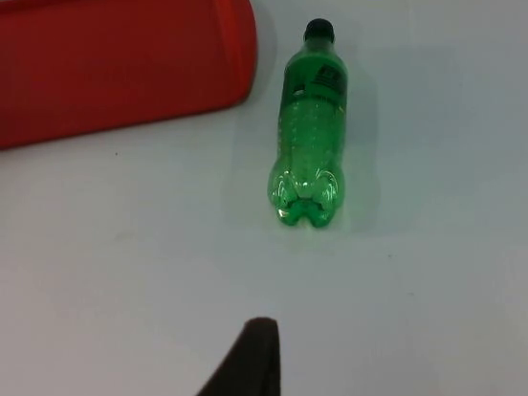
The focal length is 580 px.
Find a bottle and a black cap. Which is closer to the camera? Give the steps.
Bottle: pixel (307, 178), depth ≈ 45.4 cm
Black cap: pixel (319, 28), depth ≈ 59.5 cm
Comparison: 45.4 < 59.5
Answer: bottle
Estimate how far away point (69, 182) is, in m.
0.533
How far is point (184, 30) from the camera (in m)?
0.671
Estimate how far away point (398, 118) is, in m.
0.564
